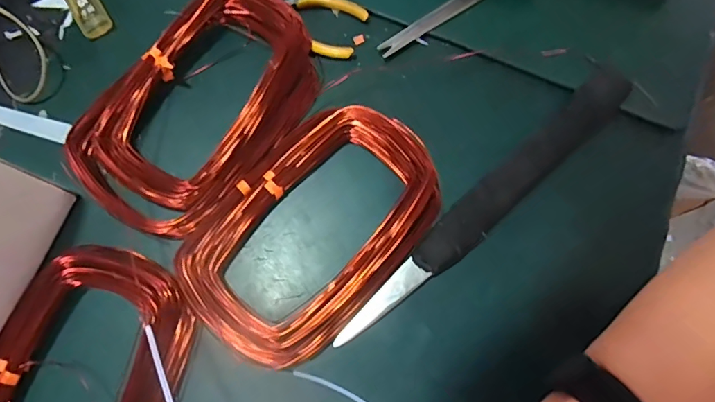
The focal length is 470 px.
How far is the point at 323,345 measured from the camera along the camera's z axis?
0.297 m

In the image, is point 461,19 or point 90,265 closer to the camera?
point 90,265

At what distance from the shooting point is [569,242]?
0.318 m

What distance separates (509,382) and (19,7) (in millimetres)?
454

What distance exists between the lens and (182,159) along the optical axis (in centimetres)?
33.5

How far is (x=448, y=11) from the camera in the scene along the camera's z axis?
0.351 meters

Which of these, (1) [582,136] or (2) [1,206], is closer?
(2) [1,206]

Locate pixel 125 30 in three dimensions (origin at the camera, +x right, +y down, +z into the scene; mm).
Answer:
(-178, -131, 360)

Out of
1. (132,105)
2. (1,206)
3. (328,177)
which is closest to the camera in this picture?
(1,206)

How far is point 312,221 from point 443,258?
0.260 m

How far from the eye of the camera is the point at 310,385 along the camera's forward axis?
11.35 inches

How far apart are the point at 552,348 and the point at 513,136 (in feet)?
0.463

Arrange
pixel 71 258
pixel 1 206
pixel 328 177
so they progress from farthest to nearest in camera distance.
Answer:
1. pixel 328 177
2. pixel 71 258
3. pixel 1 206

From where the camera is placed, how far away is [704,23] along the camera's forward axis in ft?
1.181

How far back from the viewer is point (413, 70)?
13.67 inches

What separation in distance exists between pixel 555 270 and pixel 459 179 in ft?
0.289

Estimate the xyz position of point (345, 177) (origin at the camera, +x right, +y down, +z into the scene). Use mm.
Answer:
(-14, -27, 537)

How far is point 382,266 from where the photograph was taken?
0.311m

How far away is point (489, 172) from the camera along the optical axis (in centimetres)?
31.9

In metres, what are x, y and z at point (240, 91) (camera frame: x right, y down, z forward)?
(-0.086, -0.080, 0.346)

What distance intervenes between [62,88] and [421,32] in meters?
0.269
